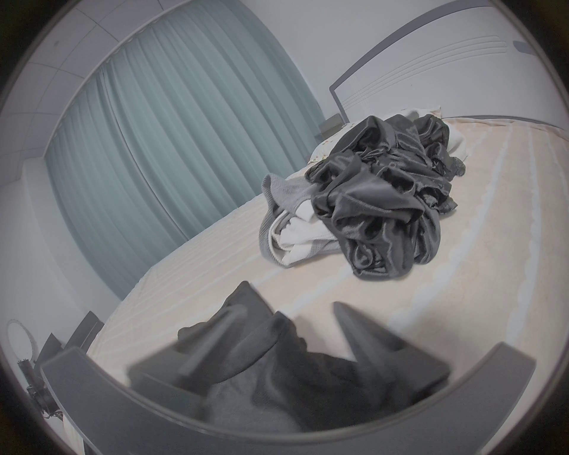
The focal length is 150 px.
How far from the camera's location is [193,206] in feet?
4.089

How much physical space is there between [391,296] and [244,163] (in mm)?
1345

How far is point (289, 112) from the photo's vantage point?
3.871 ft

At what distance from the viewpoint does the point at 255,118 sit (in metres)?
1.121

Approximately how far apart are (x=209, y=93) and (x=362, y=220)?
1.568m

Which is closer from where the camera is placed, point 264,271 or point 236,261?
point 264,271

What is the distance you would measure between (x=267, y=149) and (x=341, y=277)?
1317mm

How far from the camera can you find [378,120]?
17.3cm

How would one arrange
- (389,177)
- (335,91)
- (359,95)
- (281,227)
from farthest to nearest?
(335,91) > (359,95) > (281,227) > (389,177)

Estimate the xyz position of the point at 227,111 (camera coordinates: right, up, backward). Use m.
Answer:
(-0.481, 0.976, -1.046)

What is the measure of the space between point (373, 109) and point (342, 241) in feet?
3.364

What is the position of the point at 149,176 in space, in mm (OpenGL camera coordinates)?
(-1228, 467, -1063)

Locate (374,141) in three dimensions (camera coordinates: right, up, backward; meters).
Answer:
(0.134, 0.128, -0.190)

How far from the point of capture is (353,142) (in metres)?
0.197

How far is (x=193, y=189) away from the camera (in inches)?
47.34

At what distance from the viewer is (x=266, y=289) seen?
19.5 centimetres

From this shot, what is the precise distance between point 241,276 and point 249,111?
1.374 metres

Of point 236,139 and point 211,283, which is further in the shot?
point 236,139

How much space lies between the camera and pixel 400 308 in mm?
93

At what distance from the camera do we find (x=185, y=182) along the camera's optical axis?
1168 millimetres

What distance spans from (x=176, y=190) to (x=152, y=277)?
0.801 meters

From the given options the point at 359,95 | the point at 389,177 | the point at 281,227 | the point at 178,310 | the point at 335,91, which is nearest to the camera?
the point at 389,177

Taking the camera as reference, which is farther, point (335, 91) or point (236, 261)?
point (335, 91)
